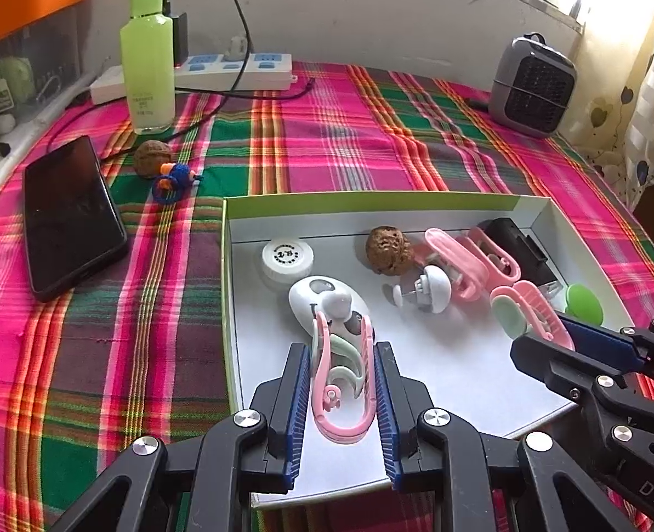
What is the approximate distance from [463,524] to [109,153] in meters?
0.33

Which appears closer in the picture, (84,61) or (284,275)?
(284,275)

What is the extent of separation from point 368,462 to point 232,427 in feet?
0.27

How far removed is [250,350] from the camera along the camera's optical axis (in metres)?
0.15

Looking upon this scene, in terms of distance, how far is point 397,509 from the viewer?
0.383 feet

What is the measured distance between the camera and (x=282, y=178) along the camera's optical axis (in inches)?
9.45

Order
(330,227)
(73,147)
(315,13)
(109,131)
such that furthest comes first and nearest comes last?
(315,13)
(109,131)
(73,147)
(330,227)

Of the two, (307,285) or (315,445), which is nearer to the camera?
(315,445)

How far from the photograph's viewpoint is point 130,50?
0.20m

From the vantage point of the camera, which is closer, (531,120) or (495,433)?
(495,433)

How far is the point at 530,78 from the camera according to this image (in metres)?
0.32

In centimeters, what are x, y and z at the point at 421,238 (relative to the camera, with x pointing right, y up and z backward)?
(6.2, 1.8, -21.5)

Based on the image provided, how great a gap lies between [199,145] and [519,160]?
33.6 cm

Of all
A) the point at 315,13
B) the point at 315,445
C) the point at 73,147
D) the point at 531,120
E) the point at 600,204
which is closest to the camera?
the point at 315,445

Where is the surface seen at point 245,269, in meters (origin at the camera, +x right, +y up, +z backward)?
(-0.045, -0.002, -0.184)

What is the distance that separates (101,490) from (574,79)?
54.8 cm

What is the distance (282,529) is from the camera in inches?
4.23

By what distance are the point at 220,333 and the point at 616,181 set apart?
2.634 ft

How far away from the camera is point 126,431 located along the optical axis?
0.12m

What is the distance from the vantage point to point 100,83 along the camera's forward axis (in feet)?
0.98

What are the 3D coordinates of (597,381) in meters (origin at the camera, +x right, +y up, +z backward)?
(0.097, -0.042, -0.088)

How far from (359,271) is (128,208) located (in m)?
0.16

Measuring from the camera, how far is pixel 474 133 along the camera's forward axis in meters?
0.35
